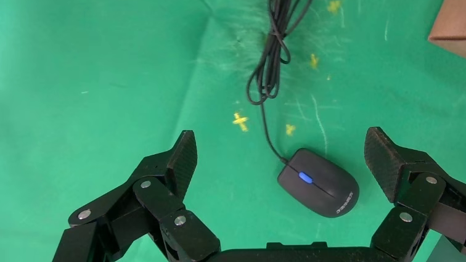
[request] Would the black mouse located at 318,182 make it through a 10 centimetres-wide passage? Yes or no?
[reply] yes
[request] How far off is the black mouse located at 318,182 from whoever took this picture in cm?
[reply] 30.1
